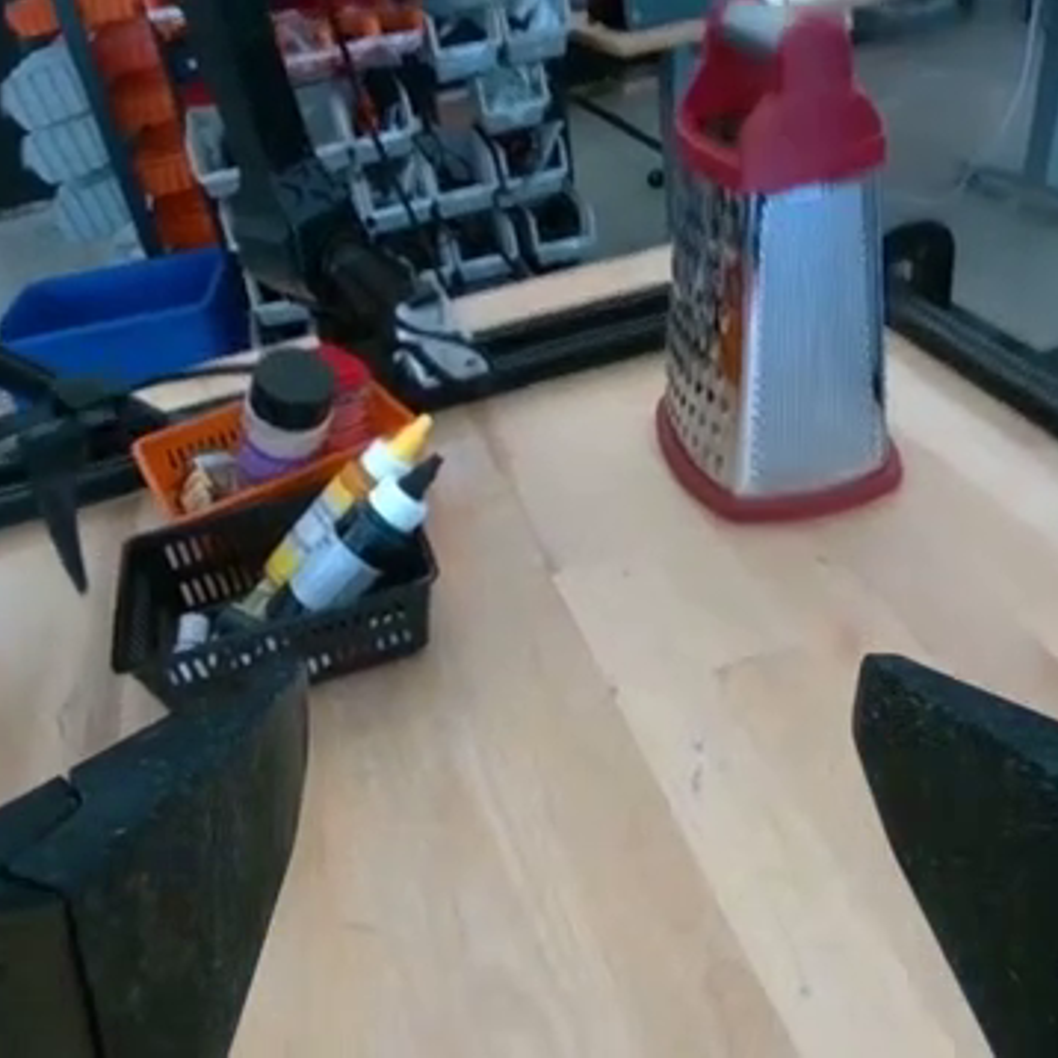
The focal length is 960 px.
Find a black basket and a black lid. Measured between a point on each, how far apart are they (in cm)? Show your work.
Black basket: at (190, 565), depth ≈ 53.2 cm
Black lid: at (294, 382), depth ≈ 52.4 cm
Offset in the image plane ≈ 11.6 cm
Depth offset = 53.2 - 52.4 = 0.8 cm
Distance = √(offset in the image plane² + depth offset²) = √(11.6² + 0.8²) = 11.6 cm
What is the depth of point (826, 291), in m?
0.47
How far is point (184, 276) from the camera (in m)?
2.37
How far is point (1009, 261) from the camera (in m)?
2.59
